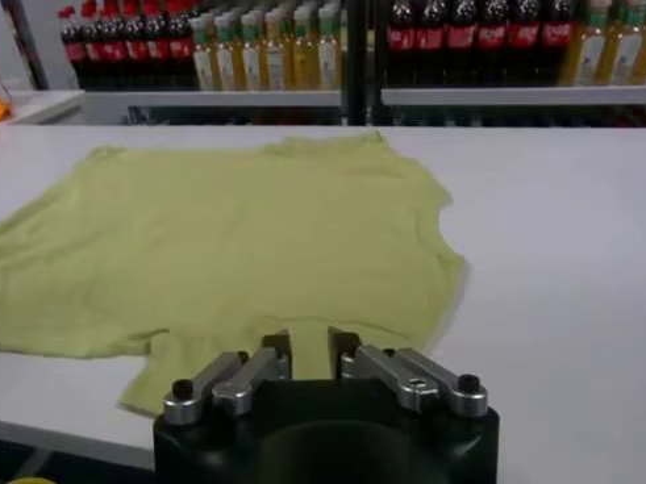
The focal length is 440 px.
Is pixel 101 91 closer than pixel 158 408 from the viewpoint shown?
No

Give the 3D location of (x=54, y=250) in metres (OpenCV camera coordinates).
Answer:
(-0.286, 0.009, 0.447)

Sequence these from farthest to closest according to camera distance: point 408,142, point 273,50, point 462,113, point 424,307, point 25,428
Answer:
point 462,113 > point 273,50 > point 408,142 > point 424,307 > point 25,428

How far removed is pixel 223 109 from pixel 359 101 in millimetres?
595

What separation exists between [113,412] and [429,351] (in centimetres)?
22.7

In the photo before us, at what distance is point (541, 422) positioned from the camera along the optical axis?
0.28 m

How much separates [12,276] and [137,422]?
0.24 meters

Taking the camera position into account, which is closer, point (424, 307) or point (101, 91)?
point (424, 307)

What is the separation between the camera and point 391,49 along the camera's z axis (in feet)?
3.67

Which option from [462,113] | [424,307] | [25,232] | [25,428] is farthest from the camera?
[462,113]

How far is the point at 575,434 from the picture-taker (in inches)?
10.55

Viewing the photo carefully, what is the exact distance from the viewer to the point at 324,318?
352 mm

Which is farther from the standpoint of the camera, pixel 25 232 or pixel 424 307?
pixel 25 232

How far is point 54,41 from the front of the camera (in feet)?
4.37

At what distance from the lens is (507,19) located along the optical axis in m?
1.05

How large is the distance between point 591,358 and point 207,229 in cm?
37.0

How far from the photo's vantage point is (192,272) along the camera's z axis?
1.354 feet

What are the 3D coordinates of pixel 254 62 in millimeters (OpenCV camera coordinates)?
(-191, -495, 1200)

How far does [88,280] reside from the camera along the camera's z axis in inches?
15.93

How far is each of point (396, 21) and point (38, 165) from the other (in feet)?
2.84

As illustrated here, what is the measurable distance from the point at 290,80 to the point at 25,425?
3.621 ft

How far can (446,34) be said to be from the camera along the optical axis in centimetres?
109.3

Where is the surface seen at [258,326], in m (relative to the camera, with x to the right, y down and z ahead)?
(-0.052, 0.068, 0.345)
